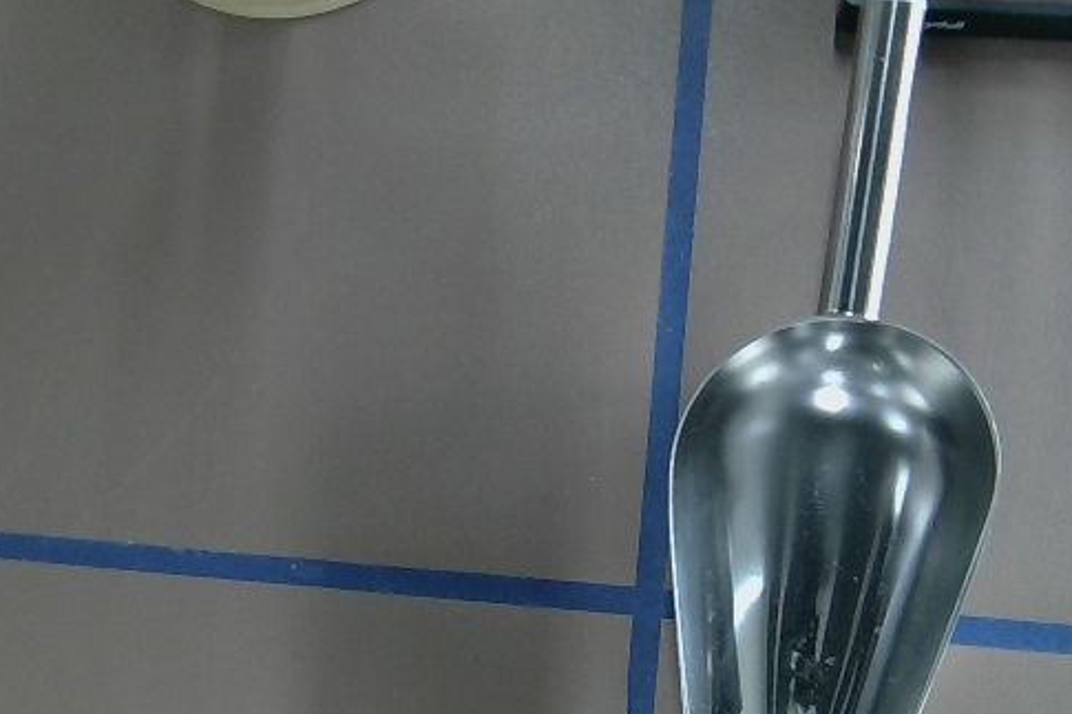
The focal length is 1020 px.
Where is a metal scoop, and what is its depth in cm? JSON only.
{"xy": [834, 463], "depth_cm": 31.7}
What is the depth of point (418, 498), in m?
0.364
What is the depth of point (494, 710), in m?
0.359
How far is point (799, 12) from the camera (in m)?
0.358
